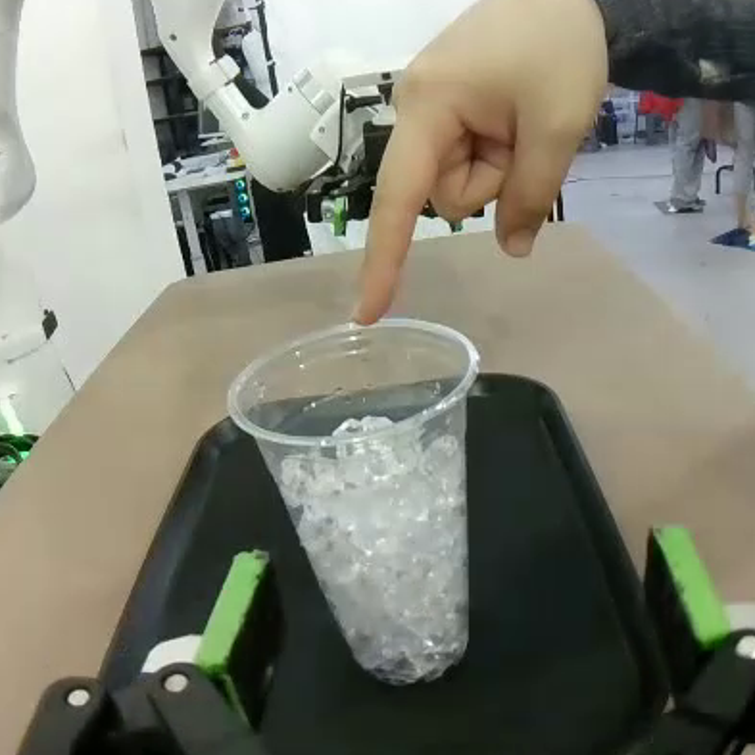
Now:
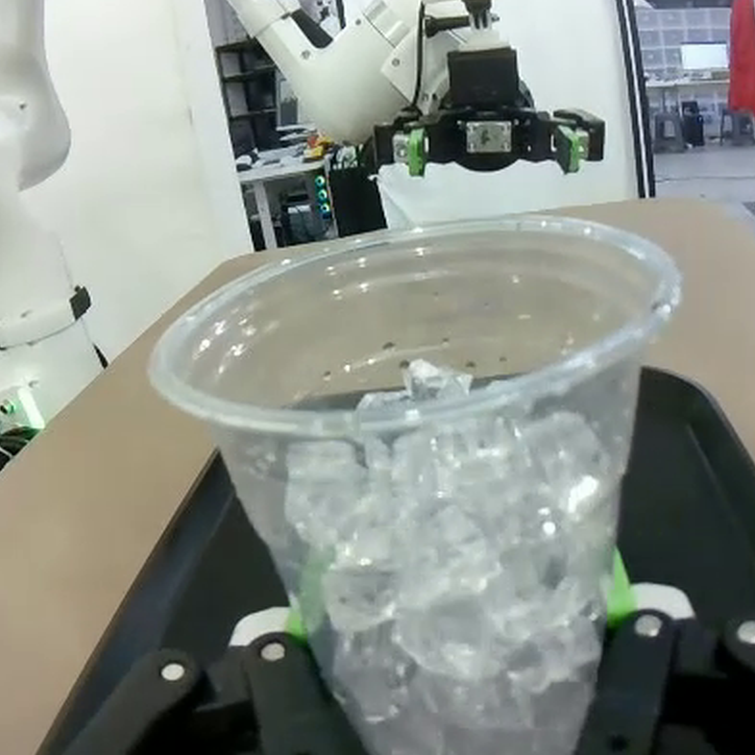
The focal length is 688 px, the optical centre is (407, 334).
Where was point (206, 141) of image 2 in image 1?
[139, 162]
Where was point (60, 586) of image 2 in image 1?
[88, 550]
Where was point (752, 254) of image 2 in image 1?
[616, 277]
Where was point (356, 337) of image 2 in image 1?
[313, 378]
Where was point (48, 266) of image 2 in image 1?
[23, 293]
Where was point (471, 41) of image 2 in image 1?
[382, 115]
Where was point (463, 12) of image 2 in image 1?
[376, 93]
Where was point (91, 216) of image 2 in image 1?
[32, 232]
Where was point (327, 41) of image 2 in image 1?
[263, 102]
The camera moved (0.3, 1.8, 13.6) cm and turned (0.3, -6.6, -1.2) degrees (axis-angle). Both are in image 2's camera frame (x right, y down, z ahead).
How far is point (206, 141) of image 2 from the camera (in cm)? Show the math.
In image 1: (139, 162)
Lens distortion: too large to triangulate
Depth by eye ≈ 162.1 cm
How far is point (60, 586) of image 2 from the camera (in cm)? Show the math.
In image 1: (88, 550)
Lens distortion: too large to triangulate
Depth by eye ≈ 29.2 cm
